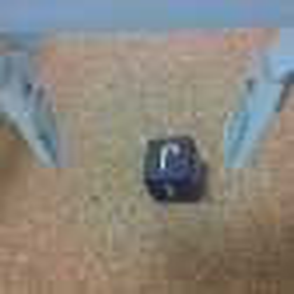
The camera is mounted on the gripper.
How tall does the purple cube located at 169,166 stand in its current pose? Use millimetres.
Roughly 32 millimetres
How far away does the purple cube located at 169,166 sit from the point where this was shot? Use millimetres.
Roughly 256 millimetres
